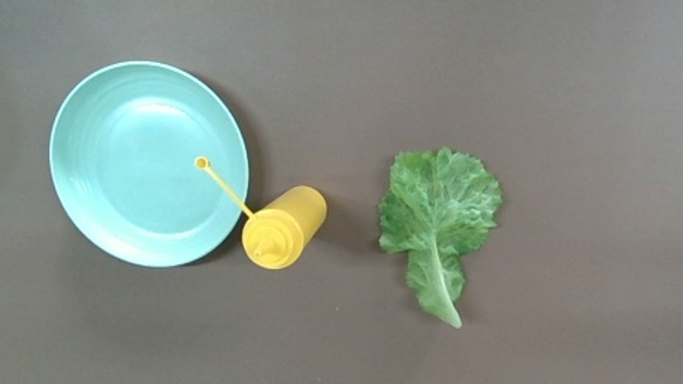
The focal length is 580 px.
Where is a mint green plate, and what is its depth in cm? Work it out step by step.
Position in the image: (135, 126)
Edge pixels: (148, 62), (148, 265)
Size in the image = 265 − 62 = 203 px
Physical size ≈ 19.7 cm
Distance = focal length × physical size / size in the image = 580 × 19.7 / 203 = 56.3 cm
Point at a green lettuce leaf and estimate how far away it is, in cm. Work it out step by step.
Position in the image: (437, 209)
Edge pixels: (411, 287), (457, 153)
Size in the image = √((457 − 411)² + (287 − 153)²) = 142 px
Physical size ≈ 13.8 cm
Distance = focal length × physical size / size in the image = 580 × 13.8 / 142 = 56.4 cm
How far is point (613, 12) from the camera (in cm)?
52.5
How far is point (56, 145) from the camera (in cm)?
55.6
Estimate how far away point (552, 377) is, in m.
0.606
